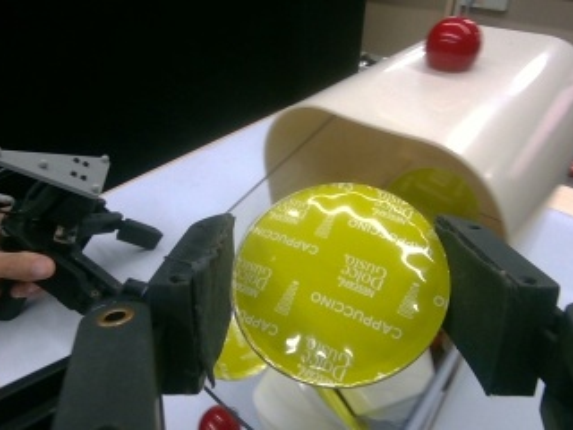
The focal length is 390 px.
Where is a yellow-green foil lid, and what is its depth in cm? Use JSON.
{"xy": [342, 275], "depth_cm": 8.8}
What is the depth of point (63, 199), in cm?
28.6
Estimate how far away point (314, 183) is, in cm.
23.9
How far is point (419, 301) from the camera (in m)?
0.085
